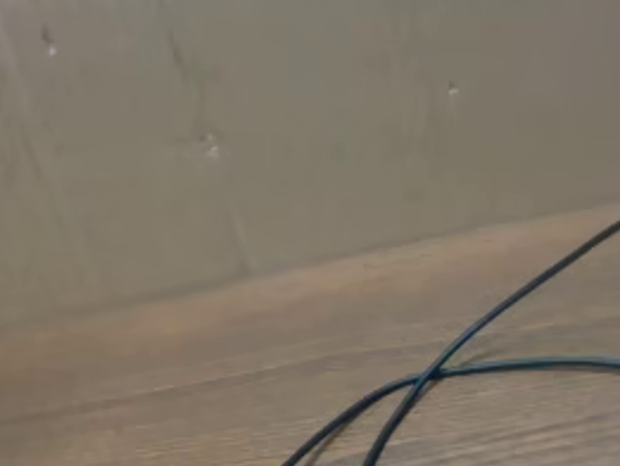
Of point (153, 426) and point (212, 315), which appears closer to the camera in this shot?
point (153, 426)

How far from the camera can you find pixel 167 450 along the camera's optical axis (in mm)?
452

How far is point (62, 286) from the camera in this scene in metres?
0.686

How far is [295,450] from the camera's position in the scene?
1.375 feet

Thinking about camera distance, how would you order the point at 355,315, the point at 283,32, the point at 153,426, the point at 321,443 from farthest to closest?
the point at 283,32 → the point at 355,315 → the point at 153,426 → the point at 321,443

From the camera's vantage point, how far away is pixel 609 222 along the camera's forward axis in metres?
0.573

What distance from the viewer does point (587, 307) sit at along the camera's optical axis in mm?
474

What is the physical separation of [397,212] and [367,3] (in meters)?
0.162

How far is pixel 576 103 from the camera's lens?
58.2cm

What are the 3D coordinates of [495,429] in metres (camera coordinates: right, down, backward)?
(0.094, 0.100, -0.391)

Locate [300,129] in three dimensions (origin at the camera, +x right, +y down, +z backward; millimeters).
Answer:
(-8, -80, -612)

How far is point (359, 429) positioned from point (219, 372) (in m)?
0.133

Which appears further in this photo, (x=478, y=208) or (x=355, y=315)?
(x=478, y=208)

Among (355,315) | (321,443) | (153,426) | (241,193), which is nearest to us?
(321,443)

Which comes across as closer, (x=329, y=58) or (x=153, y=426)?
(x=153, y=426)

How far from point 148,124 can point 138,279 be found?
139 millimetres

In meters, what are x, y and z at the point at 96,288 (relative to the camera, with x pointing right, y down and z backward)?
(-0.192, 0.050, -0.683)

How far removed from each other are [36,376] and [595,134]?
46.5cm

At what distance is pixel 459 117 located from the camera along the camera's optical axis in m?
0.596

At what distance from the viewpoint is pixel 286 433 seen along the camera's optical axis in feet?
1.429

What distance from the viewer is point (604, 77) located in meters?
0.574

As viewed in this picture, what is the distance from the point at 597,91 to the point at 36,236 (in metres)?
0.471

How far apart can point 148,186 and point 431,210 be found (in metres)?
0.233
